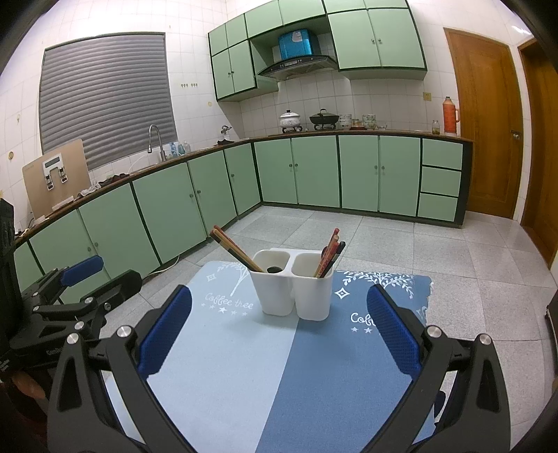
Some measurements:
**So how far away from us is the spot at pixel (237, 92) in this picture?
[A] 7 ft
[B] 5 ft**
A

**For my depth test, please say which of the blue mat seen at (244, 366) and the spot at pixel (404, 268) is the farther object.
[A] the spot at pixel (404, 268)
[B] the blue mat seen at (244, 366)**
A

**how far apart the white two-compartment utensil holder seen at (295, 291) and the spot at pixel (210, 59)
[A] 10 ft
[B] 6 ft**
A

